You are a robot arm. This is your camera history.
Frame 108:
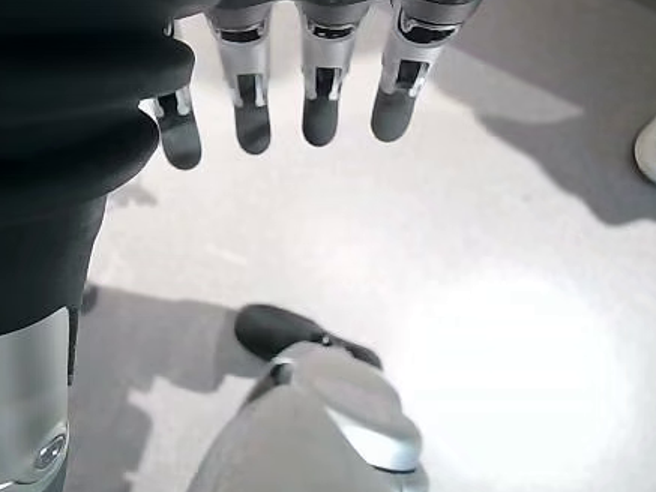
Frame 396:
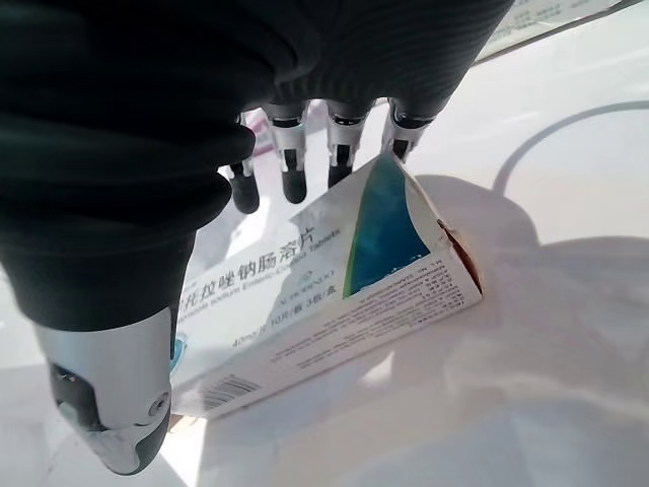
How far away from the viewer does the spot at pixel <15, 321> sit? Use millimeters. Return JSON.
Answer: {"value_mm": 457}
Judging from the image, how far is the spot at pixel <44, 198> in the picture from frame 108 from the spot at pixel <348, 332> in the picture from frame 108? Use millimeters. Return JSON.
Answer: {"value_mm": 575}
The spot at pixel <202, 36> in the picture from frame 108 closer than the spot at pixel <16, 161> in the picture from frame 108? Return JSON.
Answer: {"value": false}
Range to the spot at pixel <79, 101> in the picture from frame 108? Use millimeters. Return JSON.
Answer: {"value_mm": 55}
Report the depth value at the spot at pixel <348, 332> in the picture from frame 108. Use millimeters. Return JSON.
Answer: {"value_mm": 618}
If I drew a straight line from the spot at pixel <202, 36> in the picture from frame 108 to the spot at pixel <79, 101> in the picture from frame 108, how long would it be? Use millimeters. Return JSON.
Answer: {"value_mm": 660}
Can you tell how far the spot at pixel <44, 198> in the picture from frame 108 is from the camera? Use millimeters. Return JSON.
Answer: {"value_mm": 59}
